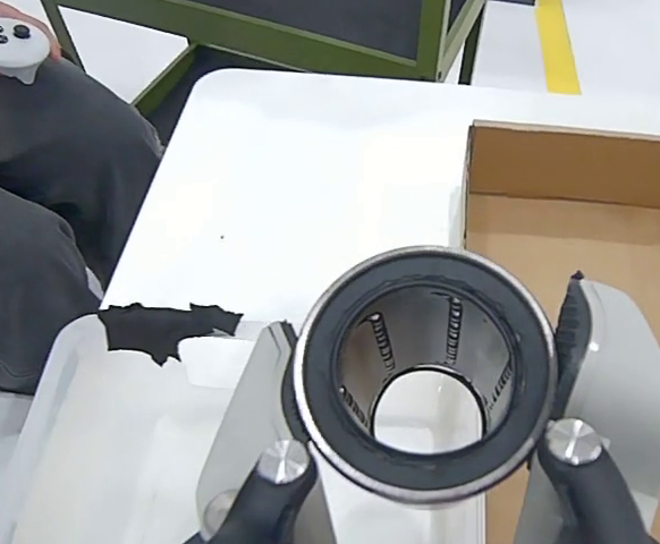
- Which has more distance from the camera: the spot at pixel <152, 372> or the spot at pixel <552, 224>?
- Comparing the spot at pixel <152, 372> and the spot at pixel <552, 224>, the more distant object is the spot at pixel <552, 224>.
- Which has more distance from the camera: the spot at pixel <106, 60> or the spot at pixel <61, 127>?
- Comparing the spot at pixel <106, 60> and the spot at pixel <61, 127>, the more distant object is the spot at pixel <106, 60>.
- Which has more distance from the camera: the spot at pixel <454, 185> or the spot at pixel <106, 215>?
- Comparing the spot at pixel <454, 185> and the spot at pixel <106, 215>, the more distant object is the spot at pixel <106, 215>.
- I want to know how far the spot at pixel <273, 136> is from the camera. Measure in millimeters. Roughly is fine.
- The depth of the spot at pixel <273, 136> is 495 mm.
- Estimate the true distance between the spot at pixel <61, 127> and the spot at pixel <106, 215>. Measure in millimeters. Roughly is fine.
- Measured in 3D, the distance from the spot at pixel <61, 127> to the spot at pixel <106, 215> is 102 mm.
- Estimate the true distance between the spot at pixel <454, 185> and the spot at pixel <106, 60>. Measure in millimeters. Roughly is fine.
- Measured point to point, the spot at pixel <454, 185> and the spot at pixel <106, 60> are 1450 mm apart.
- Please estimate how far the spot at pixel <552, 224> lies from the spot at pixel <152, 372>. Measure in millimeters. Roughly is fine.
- Taking depth into account, the spot at pixel <552, 224> and the spot at pixel <152, 372> are 295 mm apart.
